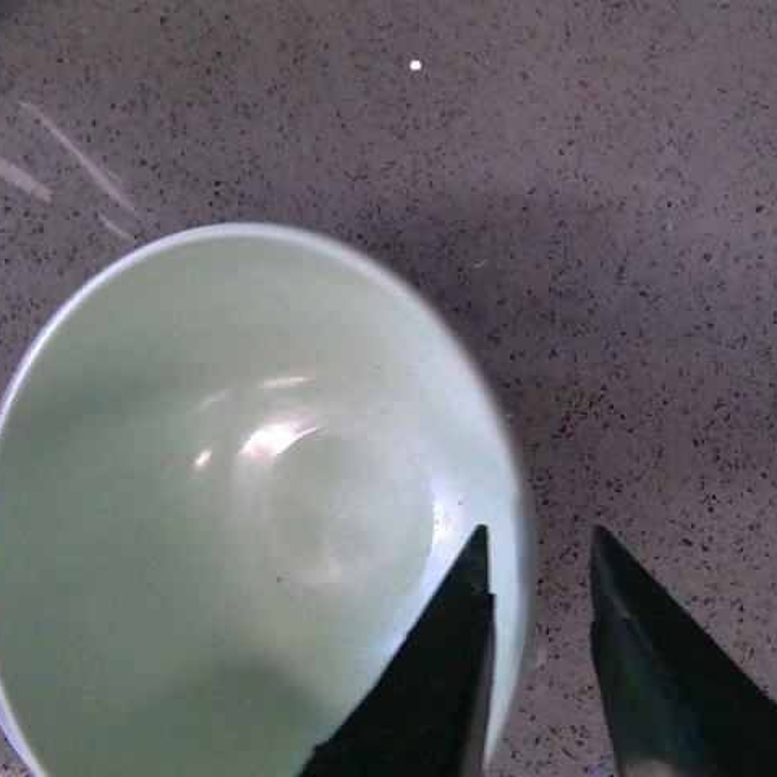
Input: Measure the sideways offset of the green bowl at (250, 452) from the jaws.
Output: left 0.073 m
Input: Tell me the along-axis distance from the gripper's tips to the green bowl at (250, 452).
Output: 0.078 m
